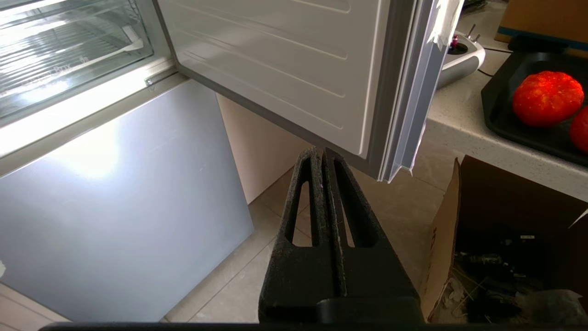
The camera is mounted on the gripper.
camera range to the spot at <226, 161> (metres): 0.972
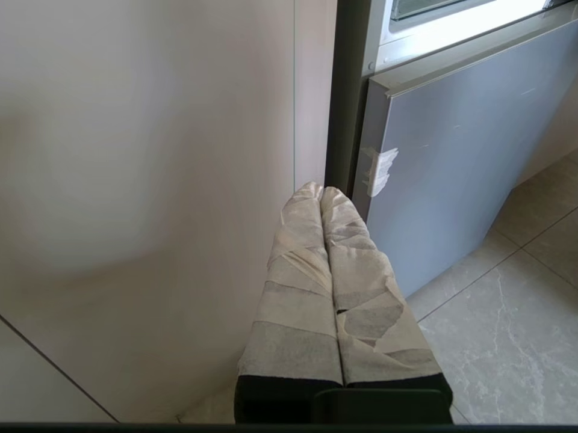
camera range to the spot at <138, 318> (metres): 0.631
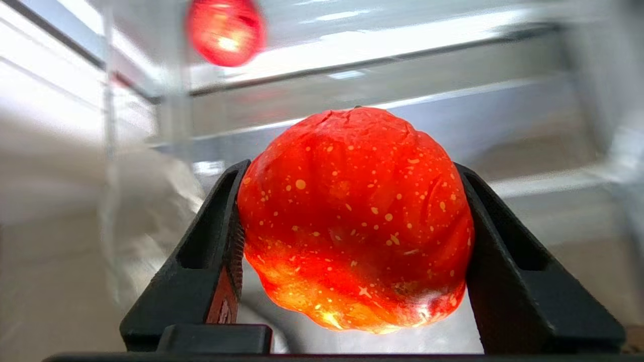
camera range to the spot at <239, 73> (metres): 0.417
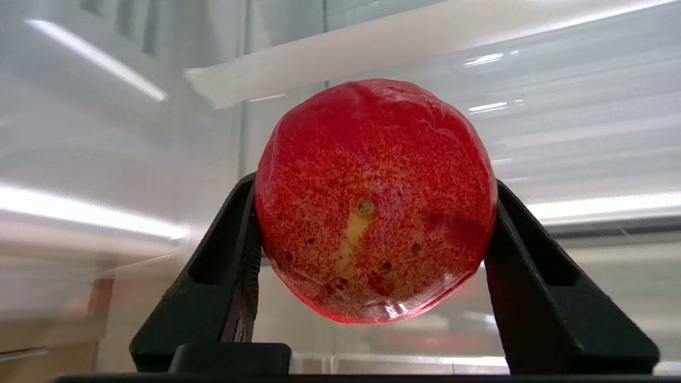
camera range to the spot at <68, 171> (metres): 0.299
